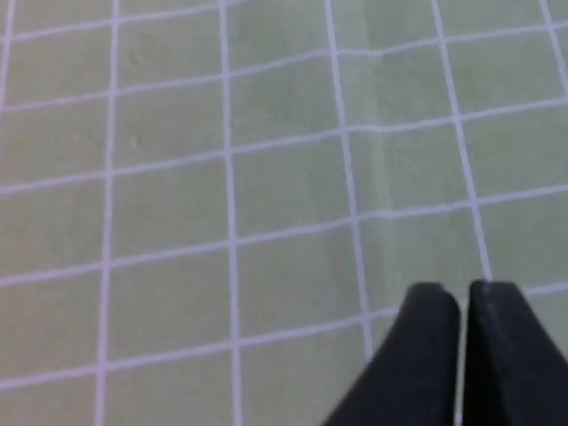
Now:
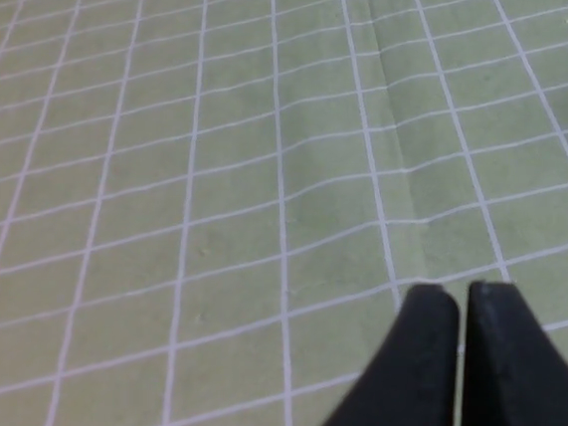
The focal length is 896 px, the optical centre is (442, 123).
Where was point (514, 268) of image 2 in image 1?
[469, 125]
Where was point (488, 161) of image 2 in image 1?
out of view
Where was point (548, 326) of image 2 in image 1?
[498, 197]
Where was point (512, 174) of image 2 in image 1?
[476, 6]
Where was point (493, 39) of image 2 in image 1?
out of view
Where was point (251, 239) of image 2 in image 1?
[189, 49]
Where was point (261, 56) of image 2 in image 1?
out of view
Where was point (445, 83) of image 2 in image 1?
out of view
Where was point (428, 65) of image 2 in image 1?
out of view
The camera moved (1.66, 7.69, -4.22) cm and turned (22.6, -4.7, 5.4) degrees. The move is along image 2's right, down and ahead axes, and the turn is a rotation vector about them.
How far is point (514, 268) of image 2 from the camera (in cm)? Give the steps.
In image 1: (469, 125)
Lens distortion: small
With the camera's turn undone = (469, 125) rotated by (-22.6, 4.7, -5.4) degrees = (567, 493)
Shift in y = 493 - 268 = 225 px
Pixels from centre = 493 - 123 = 370 px
Depth = (focal length * move down - pixels from centre * move ahead) / shift = (896 * 7.69 - 370 * (-4.22)) / 225 = (6890.24 - (-1561.4)) / 225 = 8451.64 / 225 = 37.6 cm
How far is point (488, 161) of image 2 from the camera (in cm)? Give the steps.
In image 1: out of view, so can't triangulate
Depth by eye ≈ 43.9 cm
